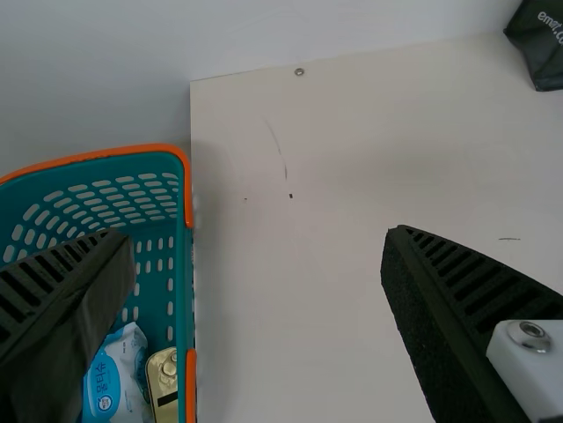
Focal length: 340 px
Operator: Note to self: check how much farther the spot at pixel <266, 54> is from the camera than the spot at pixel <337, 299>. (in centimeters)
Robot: Around 12.3 cm.
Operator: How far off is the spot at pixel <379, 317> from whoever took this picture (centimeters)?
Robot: Around 36.7 cm.
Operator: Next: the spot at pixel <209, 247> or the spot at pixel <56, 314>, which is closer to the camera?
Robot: The spot at pixel <56, 314>.
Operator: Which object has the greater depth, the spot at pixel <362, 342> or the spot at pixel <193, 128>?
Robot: The spot at pixel <193, 128>.
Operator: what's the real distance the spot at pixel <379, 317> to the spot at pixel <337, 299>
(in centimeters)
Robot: Around 4.8 cm.
